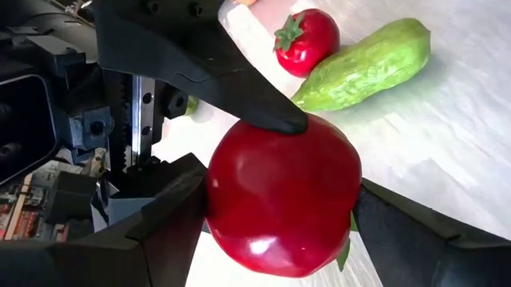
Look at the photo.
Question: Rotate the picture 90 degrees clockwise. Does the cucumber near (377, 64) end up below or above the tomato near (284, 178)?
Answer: below

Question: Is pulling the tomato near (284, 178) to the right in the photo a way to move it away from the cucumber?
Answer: no

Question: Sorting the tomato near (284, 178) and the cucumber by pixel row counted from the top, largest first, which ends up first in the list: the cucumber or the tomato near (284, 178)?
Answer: the tomato

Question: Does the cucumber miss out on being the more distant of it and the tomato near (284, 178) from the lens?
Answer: no

